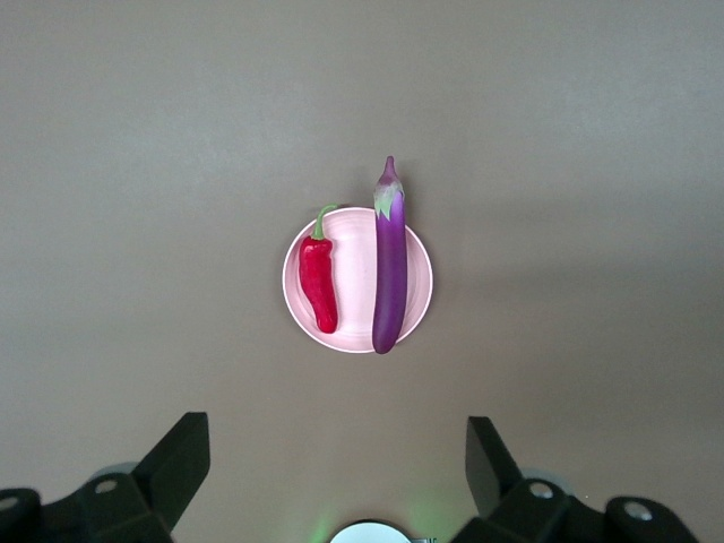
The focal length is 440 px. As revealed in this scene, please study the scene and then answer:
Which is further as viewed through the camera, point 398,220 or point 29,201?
point 29,201

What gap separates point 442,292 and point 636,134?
1.033 ft

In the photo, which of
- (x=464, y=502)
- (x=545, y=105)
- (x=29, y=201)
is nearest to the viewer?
(x=545, y=105)

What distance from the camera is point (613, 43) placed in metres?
0.525

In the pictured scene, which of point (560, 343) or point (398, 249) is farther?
point (560, 343)

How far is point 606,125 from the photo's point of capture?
0.547 meters

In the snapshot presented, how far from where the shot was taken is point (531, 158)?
56.0 cm

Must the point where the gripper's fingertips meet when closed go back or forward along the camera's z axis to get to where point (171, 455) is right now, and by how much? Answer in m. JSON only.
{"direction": "back", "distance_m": 0.042}

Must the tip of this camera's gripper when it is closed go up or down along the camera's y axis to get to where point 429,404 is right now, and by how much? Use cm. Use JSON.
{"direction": "down", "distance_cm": 12.7}

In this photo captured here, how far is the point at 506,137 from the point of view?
1.820ft

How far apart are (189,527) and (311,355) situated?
372 mm

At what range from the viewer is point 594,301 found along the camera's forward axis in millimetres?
601

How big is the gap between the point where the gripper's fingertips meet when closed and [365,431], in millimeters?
525

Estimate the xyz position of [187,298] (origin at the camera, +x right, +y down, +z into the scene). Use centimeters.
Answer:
(-25.3, 3.1, 62.0)

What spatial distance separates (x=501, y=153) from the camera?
560 millimetres

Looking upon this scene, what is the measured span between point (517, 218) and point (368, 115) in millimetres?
236

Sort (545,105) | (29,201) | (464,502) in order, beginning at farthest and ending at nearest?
(464,502) > (29,201) > (545,105)

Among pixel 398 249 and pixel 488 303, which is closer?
pixel 398 249

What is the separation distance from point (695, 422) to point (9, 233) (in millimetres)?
1017

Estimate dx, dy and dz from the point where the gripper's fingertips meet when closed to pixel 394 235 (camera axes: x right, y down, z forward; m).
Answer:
(0.044, -0.110, 0.352)

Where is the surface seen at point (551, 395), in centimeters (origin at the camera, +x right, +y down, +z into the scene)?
(27.1, 17.3, 63.5)

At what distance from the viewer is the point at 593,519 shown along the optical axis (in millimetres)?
101

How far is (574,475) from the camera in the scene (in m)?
0.664

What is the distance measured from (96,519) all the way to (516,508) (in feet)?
0.298

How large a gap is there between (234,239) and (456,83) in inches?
13.86

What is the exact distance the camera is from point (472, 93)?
54.4cm

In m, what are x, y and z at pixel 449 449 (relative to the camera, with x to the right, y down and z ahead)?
(0.127, 0.263, 0.662)
